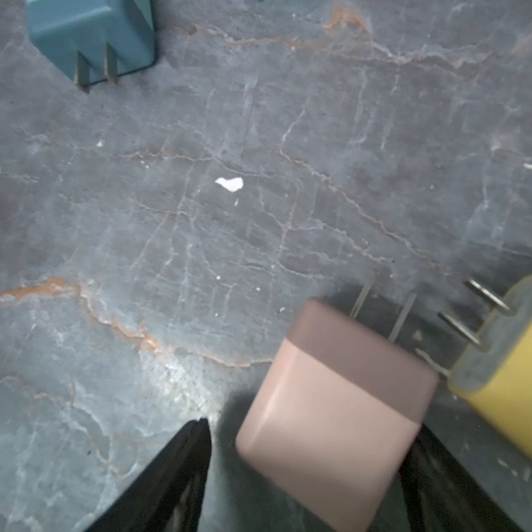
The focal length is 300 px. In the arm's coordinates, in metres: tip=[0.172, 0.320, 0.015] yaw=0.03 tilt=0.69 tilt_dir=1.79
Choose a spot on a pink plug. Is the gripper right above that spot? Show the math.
Pink plug: at (337, 415)
Where the gripper would land: (304, 434)
Error right in the image ≈ 0.011 m
Error up in the image ≈ 0.011 m
Image right, in the arm's axes = (cos(yaw), sin(yaw)) = (cos(0.03), sin(0.03)) = (1.000, 0.030)
Image up, in the arm's axes = (-sin(yaw), cos(yaw)) = (-0.030, 1.000)
Move = error right * image right + error up * image up = 0.011 * (1.000, 0.030) + 0.011 * (-0.030, 1.000) = (0.011, 0.011) m
Target = tip + move = (0.172, 0.320) + (0.011, 0.011) = (0.183, 0.331) m
Length of the move = sqrt(0.011^2 + 0.011^2) = 0.016 m
Lined up (within 0.02 m)? 0.016 < 0.02, so yes
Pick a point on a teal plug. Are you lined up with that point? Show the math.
Teal plug: at (93, 37)
Where the gripper would land: (304, 434)
Error right in the image ≈ -0.083 m
Error up in the image ≈ 0.137 m
Image right, in the arm's axes = (cos(yaw), sin(yaw)) = (cos(0.03), sin(0.03)) = (1.000, 0.030)
Image up, in the arm's axes = (-sin(yaw), cos(yaw)) = (-0.030, 1.000)
Move = error right * image right + error up * image up = -0.083 * (1.000, 0.030) + 0.137 * (-0.030, 1.000) = (-0.087, 0.135) m
Target = tip + move = (0.172, 0.320) + (-0.087, 0.135) = (0.085, 0.455) m
Length of the move = sqrt((-0.087)^2 + 0.135^2) = 0.161 m
Lined up (within 0.02 m)? 0.161 >= 0.02, so no
